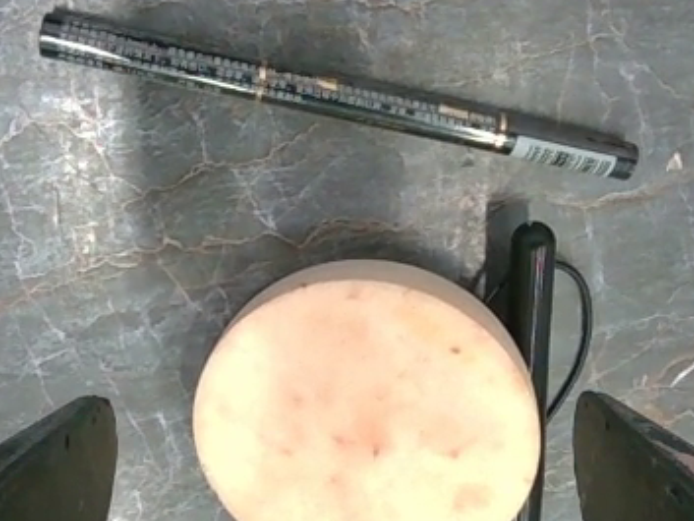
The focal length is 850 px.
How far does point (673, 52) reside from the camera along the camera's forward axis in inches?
8.19

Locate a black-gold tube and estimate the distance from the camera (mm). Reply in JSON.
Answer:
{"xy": [335, 95], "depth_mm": 195}

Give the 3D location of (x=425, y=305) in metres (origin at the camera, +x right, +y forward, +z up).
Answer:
(0.018, 0.200, -0.011)

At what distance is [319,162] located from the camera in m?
0.209

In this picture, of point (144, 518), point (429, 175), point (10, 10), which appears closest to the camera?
point (10, 10)

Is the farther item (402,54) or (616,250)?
(616,250)

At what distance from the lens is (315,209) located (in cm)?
21.4

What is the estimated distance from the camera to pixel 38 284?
0.701ft

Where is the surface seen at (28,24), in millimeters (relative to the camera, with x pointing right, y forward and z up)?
(-71, 192, 52)

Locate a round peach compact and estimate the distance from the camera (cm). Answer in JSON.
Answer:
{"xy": [368, 415], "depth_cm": 21.2}

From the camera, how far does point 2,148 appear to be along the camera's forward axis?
0.658ft

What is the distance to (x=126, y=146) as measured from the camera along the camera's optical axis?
0.668 ft

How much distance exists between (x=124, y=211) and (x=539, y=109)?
104 millimetres

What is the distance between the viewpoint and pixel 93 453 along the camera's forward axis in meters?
0.134

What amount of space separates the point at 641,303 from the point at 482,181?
59 millimetres

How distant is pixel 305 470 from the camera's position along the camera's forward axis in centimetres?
22.0

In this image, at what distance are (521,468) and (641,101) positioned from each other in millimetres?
96

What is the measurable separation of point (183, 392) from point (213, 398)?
0.059 feet

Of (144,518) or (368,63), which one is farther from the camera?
(144,518)
